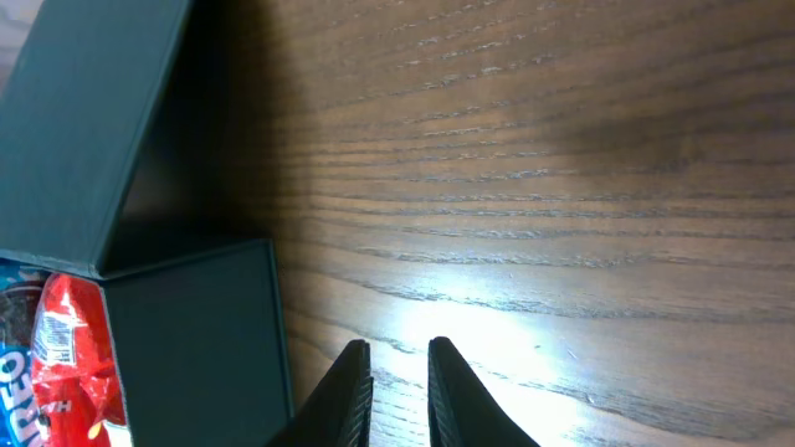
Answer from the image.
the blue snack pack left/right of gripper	left
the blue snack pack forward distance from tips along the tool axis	12.4 centimeters
